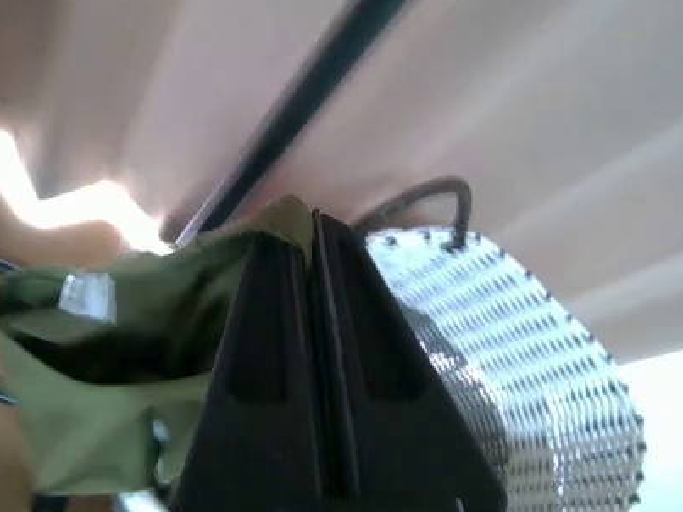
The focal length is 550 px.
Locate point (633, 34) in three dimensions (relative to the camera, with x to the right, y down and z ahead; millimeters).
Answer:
(234, -180, 479)

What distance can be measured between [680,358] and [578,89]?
54.0 centimetres

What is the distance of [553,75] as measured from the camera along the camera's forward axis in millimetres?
513

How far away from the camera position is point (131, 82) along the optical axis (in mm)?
518

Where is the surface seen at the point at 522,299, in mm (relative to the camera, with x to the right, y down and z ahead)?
(176, 43, 570)

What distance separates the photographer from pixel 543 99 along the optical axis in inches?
21.19

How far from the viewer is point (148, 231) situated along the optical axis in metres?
0.75

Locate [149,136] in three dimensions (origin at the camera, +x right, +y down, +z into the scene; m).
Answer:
(-0.213, -0.133, 0.586)

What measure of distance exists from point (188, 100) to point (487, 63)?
0.919ft

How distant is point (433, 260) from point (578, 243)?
0.27 metres

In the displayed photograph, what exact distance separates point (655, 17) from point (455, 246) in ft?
0.78

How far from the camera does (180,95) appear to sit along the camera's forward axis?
52.9cm

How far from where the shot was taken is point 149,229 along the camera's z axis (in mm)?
746

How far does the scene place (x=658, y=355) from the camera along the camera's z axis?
893mm

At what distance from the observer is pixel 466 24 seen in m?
0.46

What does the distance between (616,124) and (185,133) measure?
43.1cm

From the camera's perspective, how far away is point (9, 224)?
69.0cm

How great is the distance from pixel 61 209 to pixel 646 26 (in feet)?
2.27
